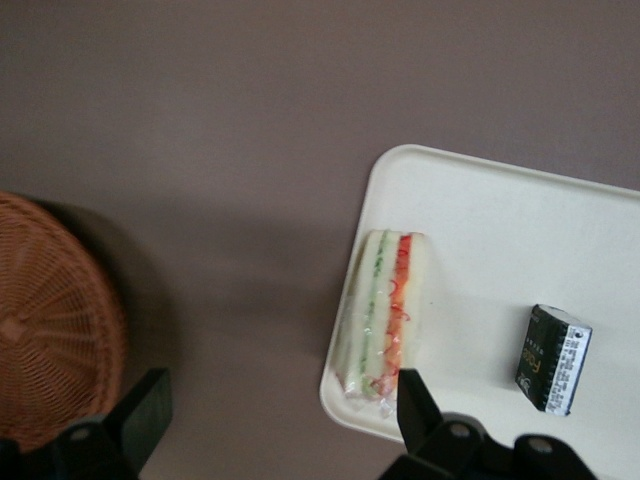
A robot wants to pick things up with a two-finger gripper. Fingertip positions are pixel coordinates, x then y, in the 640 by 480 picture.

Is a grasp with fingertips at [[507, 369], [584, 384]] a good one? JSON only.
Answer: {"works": true}

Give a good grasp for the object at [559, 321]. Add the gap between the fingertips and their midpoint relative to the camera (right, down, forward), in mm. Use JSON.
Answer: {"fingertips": [[519, 399], [569, 307]], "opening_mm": 87, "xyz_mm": [182, 90, 317]}

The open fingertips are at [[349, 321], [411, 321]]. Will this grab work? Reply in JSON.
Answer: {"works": false, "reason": "too_narrow"}

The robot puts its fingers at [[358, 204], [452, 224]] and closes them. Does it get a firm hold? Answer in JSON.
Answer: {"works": false, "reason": "misses"}

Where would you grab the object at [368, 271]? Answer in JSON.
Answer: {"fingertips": [[333, 313], [429, 333]]}

